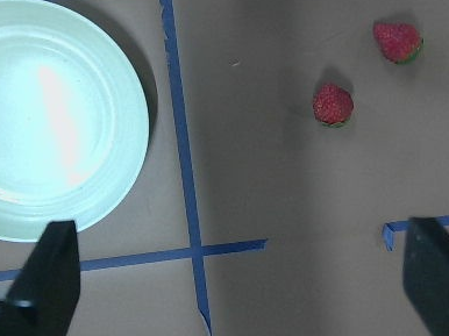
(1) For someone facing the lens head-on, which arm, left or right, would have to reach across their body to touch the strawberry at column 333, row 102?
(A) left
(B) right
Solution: (B)
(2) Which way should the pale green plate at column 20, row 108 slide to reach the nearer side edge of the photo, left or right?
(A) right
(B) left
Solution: (B)
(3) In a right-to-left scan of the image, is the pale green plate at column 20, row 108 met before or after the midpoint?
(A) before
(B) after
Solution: (B)
